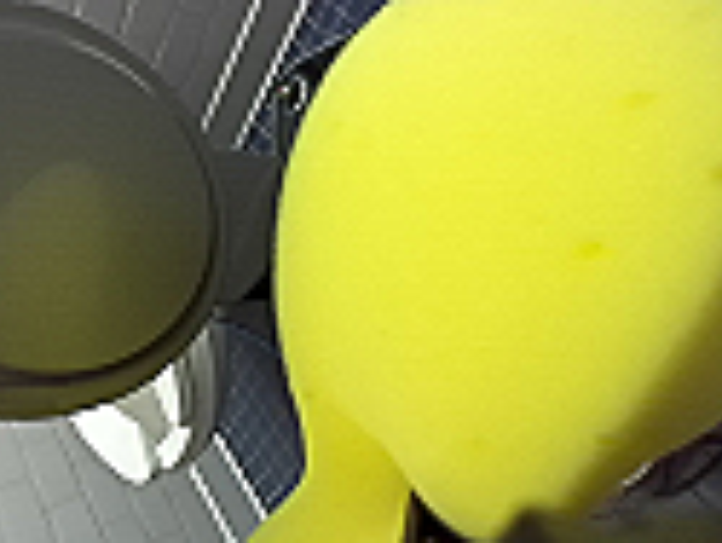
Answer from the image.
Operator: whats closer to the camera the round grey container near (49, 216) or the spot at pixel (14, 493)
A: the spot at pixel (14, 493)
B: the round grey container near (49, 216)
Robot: B: the round grey container near (49, 216)
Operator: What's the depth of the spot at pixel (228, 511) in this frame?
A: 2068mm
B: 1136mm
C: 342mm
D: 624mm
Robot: B: 1136mm
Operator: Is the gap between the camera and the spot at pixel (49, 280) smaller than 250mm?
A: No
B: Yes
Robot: B: Yes
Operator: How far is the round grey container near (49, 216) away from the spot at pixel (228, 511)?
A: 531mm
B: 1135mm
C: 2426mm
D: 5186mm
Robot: B: 1135mm
